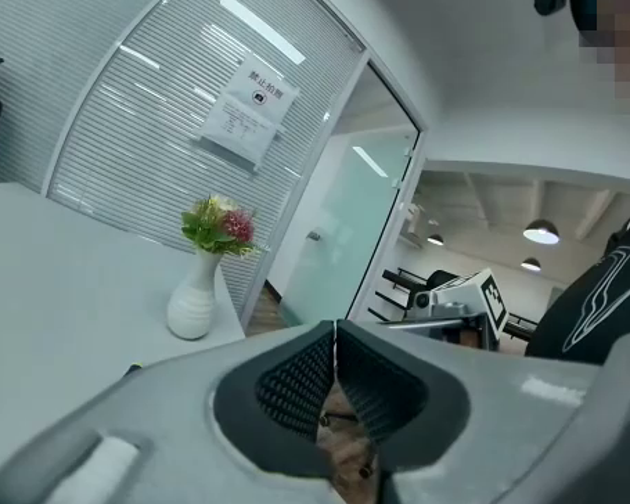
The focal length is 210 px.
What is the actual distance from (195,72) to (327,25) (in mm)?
894

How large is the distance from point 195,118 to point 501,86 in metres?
2.690

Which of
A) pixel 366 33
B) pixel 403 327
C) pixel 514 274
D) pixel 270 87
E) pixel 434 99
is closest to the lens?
pixel 403 327

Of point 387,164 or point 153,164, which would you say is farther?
point 387,164

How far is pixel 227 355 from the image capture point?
0.076 m

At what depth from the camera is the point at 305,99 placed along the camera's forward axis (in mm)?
988

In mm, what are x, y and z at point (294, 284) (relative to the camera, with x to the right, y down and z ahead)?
(-242, 379, 2450)

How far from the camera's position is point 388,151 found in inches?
73.05

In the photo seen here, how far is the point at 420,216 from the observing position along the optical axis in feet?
15.264

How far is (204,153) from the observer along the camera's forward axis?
2.736 ft

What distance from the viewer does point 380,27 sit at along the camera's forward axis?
101.4cm

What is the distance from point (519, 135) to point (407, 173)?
1082mm

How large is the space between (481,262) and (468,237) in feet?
2.313

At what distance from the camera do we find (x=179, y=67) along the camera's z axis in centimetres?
62.6

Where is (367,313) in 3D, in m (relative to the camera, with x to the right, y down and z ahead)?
(0.455, 0.556, 1.809)

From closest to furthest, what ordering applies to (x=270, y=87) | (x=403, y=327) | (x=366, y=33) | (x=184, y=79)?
(x=403, y=327)
(x=184, y=79)
(x=270, y=87)
(x=366, y=33)

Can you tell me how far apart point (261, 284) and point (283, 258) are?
153.0cm

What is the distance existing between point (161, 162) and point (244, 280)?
730mm

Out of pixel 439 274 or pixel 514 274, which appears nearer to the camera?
pixel 439 274

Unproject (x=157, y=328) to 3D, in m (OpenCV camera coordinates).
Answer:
(-0.340, 0.174, 0.399)

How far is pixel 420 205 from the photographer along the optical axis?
4.524 metres

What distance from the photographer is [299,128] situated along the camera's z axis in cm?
103.3

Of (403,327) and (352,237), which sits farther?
(352,237)
